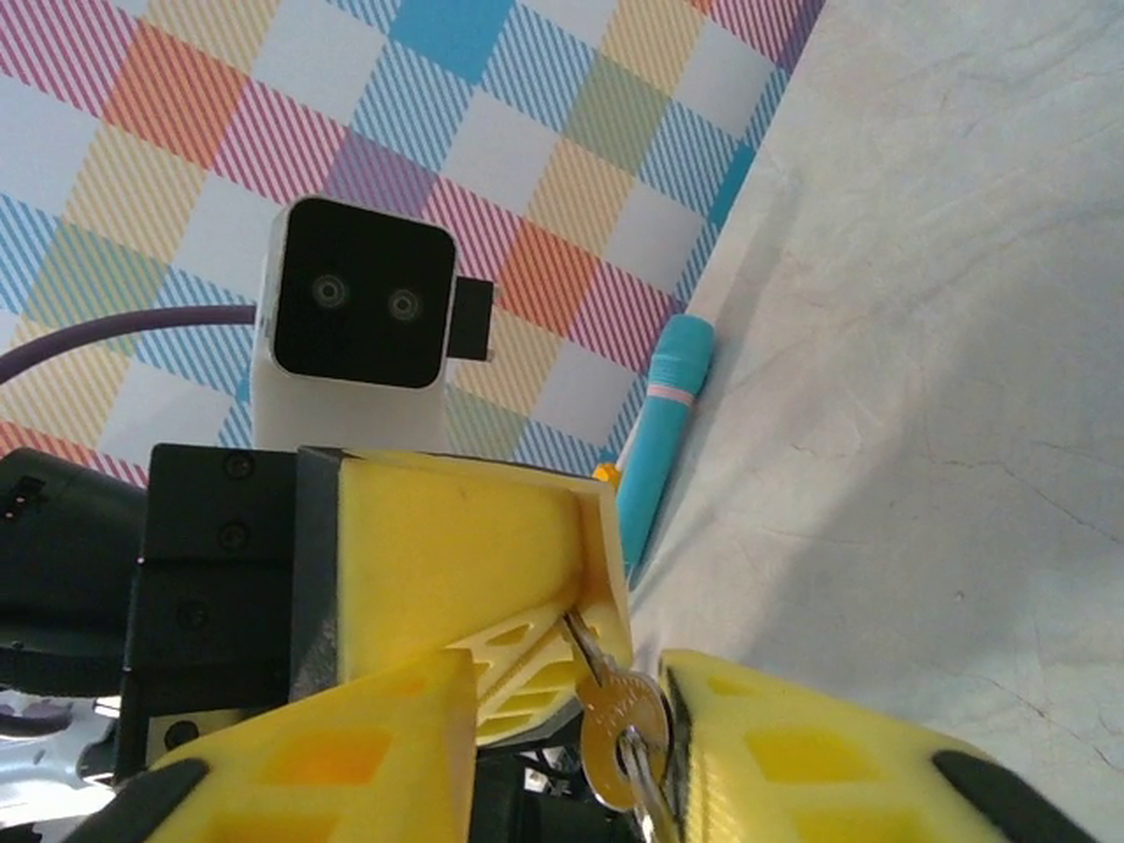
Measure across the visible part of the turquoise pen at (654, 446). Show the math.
True size ≈ 3.7 cm
Endpoints: (632, 439), (677, 455)
Size in the image = √((677 - 632)² + (455 - 439)²) = 48 px
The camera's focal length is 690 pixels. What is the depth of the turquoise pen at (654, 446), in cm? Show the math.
Distance = focal length · true size / size in the image = 690 · 3.7 / 48 = 53.2 cm
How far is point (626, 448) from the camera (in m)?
0.645
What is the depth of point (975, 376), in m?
0.325
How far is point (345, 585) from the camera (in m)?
0.096
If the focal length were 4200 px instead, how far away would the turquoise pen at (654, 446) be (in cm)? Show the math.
Distance = focal length · true size / size in the image = 4200 · 3.7 / 48 = 323.8 cm
